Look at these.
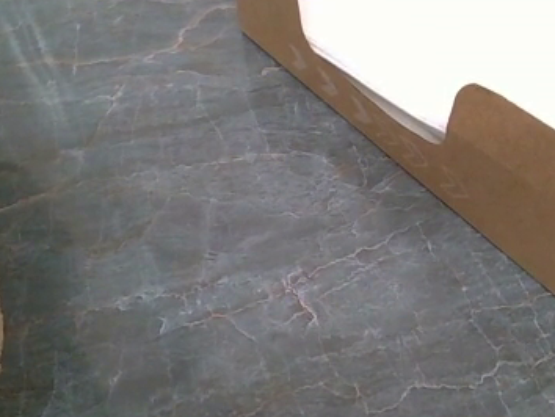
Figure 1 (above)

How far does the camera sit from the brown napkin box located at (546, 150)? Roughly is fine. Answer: roughly 16 cm
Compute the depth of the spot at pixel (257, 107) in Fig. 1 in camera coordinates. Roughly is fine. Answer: roughly 27 cm
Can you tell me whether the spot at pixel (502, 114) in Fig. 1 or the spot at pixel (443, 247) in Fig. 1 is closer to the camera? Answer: the spot at pixel (502, 114) in Fig. 1
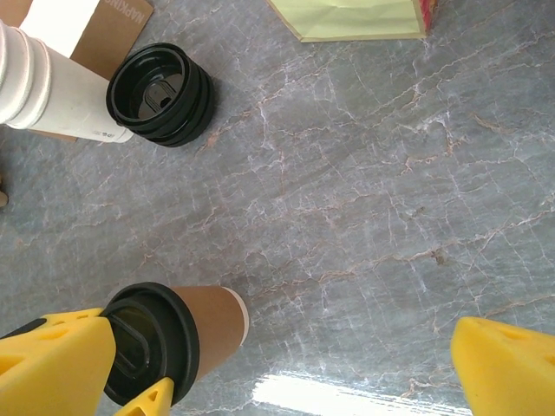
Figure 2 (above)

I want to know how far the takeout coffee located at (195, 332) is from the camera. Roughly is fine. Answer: roughly 23 cm
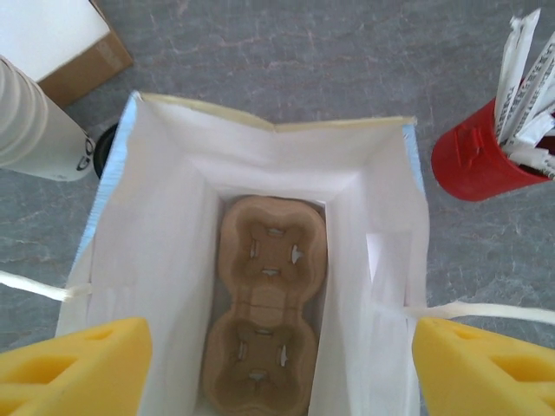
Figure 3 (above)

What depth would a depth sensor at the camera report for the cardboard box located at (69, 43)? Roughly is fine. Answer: roughly 39 cm
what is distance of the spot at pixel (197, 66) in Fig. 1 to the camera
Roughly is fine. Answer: roughly 29 cm
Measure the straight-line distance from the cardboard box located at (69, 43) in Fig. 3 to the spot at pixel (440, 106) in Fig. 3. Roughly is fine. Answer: roughly 45 cm
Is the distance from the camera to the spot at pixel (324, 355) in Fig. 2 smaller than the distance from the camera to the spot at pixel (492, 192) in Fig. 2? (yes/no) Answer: no
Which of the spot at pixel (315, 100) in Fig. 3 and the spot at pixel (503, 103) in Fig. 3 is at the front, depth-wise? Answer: the spot at pixel (503, 103) in Fig. 3
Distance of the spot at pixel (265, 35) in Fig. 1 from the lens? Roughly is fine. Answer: roughly 28 cm
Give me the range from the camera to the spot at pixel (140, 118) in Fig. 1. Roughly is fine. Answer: roughly 27 cm
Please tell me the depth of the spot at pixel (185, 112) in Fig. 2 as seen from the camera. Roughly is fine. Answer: roughly 30 cm
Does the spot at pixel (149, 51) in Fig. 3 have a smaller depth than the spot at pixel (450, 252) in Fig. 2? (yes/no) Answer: no
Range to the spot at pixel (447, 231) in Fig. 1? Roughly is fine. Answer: roughly 21 cm
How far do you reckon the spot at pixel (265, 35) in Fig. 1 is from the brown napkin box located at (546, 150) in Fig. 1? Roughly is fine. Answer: roughly 15 cm
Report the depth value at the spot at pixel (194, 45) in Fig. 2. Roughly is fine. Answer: roughly 37 cm
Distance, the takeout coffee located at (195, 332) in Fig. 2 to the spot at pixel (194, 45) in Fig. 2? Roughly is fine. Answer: roughly 30 cm
